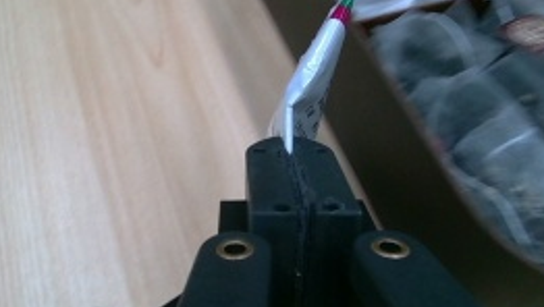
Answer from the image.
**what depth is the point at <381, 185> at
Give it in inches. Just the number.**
7.3

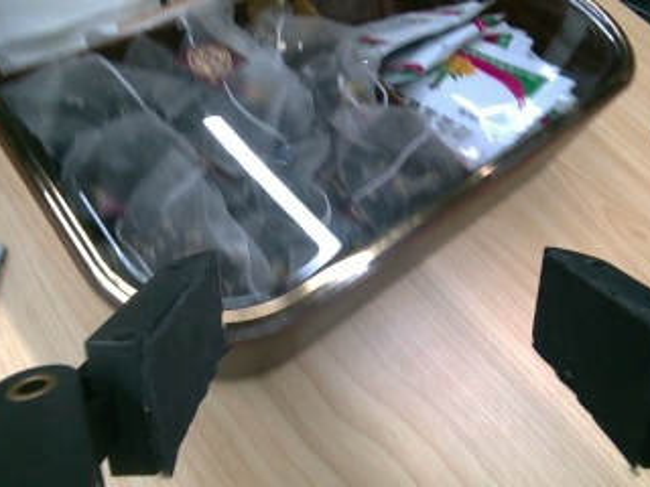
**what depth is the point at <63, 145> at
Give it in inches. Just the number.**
5.6

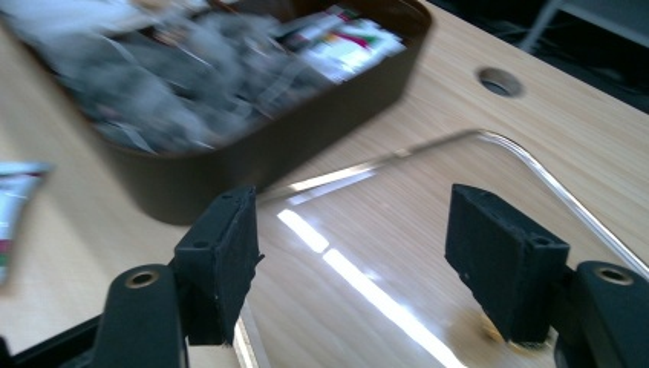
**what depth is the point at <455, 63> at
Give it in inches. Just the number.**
13.6

